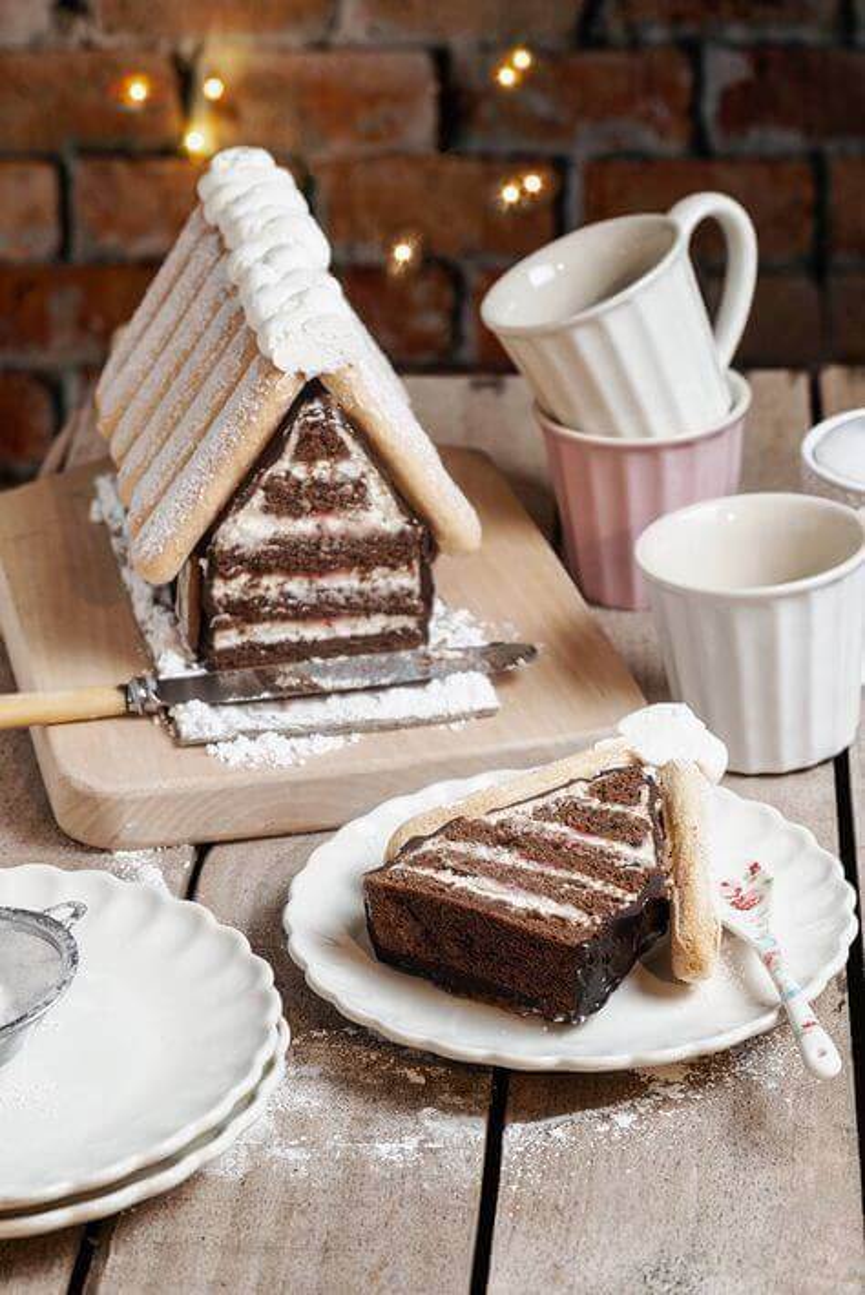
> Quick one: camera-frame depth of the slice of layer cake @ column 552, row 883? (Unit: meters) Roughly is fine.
Its depth is about 1.14 meters.
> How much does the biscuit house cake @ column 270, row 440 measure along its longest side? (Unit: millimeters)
Estimated 211 millimeters.
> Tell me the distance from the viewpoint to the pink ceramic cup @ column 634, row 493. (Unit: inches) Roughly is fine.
Close to 58 inches.
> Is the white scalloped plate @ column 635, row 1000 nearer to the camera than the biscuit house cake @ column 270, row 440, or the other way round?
Pretty sure it's the white scalloped plate.
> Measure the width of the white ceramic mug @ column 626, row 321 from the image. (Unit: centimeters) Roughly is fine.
About 12 centimeters.
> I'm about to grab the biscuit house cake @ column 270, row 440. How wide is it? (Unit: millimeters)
Roughly 128 millimeters.
